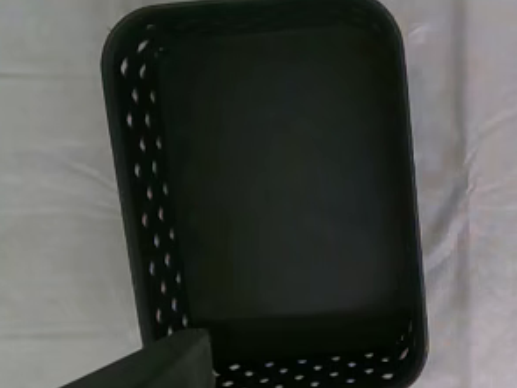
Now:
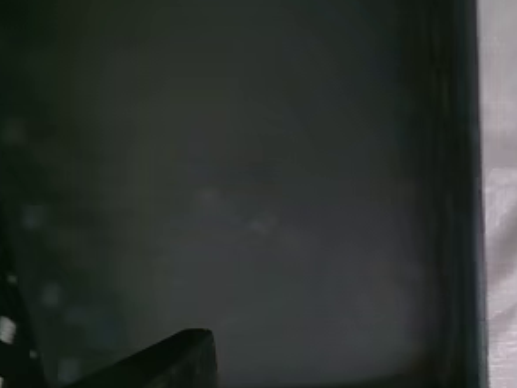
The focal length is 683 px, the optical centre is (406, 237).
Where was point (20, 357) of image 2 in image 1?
[181, 294]
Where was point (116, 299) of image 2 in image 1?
[233, 263]
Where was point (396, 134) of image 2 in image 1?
[378, 172]
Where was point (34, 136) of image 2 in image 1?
[198, 177]
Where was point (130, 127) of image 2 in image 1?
[247, 172]
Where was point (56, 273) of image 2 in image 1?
[202, 249]
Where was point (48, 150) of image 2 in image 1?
[204, 184]
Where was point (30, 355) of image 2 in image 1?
[185, 295]
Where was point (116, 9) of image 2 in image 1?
[244, 116]
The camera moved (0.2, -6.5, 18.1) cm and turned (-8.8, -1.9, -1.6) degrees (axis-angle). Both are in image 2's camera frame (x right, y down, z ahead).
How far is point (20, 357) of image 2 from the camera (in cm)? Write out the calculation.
Match in image 1: (181, 294)
Lens distortion: small
Corrected for the turn = (181, 294) rotated by (8.8, 1.9, 1.6) degrees = (206, 183)
Shift in x = 206 - 20 = 186 px
Pixels from centre = 206 - 406 = -200 px
Depth = (focal length · move right - pixels from centre · move ahead) / shift = (683 · 0.2 - (-200) · 18.1) / 186 = (136.6 - (-3620)) / 186 = 3756.6 / 186 = 20.2 cm
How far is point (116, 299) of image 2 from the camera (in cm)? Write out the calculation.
Match in image 1: (233, 263)
Lens distortion: small
Corrected for the turn = (233, 263) rotated by (8.8, 1.9, 1.6) degrees = (257, 153)
Shift in y = 153 - 299 = -146 px
Pixels from centre = 153 - 237 = -84 px
Depth = (focal length · move down - pixels from centre · move ahead) / shift = (683 · (-6.5) - (-84) · 18.1) / (-146) = (-4439.5 - (-1520.4)) / (-146) = -2919.1 / (-146) = 20.0 cm
